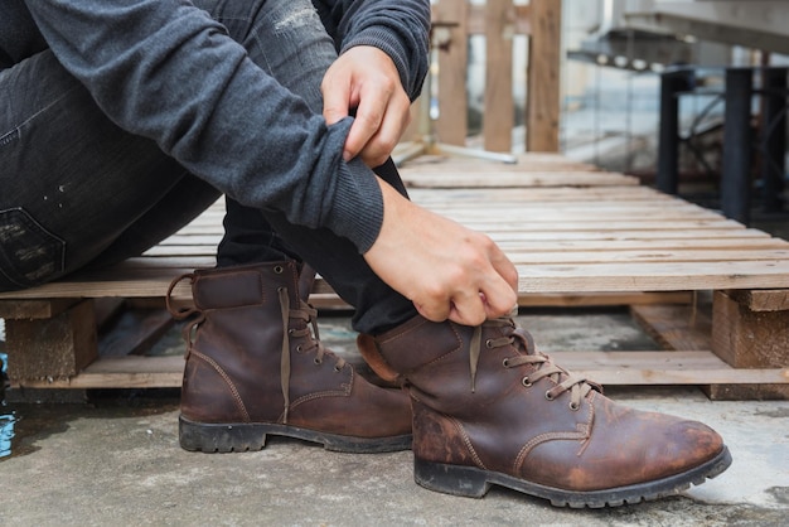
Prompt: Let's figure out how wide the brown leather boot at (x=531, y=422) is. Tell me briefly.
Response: About 13 cm.

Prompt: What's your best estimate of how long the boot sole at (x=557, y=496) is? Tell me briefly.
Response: I make the boot sole at (x=557, y=496) about 30 cm.

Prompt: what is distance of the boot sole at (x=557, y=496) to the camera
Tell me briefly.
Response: About 134 cm.

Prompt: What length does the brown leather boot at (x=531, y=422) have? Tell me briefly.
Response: About 36 cm.

